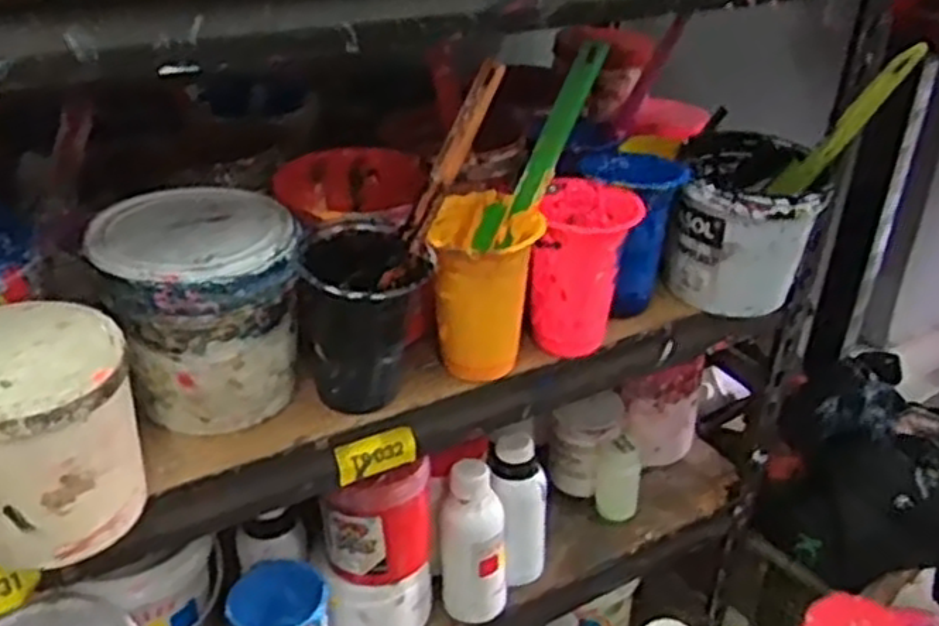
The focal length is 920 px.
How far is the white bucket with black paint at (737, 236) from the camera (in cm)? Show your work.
Endpoints: (768, 134), (724, 317)
Real span ≈ 16.4 cm
Apparent span = sqrt((768 - 724)^2 + (317 - 134)^2) = 188 px
Distance from the camera = focal length * real span / apparent span = 920 * 16.4 / 188 = 80.3 cm
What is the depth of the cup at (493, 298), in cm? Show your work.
Endpoints: (496, 190), (454, 378)
Real span ≈ 13.9 cm
Apparent span = sqrt((496 - 454)^2 + (378 - 190)^2) = 193 px
Distance from the camera = focal length * real span / apparent span = 920 * 13.9 / 193 = 66.3 cm
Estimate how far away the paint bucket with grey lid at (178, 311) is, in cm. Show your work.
Endpoints: (191, 187), (191, 436)
Real span ≈ 16.8 cm
Apparent span = 436 - 187 = 249 px
Distance from the camera = focal length * real span / apparent span = 920 * 16.8 / 249 = 62.1 cm
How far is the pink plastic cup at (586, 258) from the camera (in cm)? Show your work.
Endpoints: (604, 183), (549, 356)
Real span ≈ 14.0 cm
Apparent span = sqrt((604 - 549)^2 + (356 - 183)^2) = 182 px
Distance from the camera = focal length * real span / apparent span = 920 * 14.0 / 182 = 70.8 cm
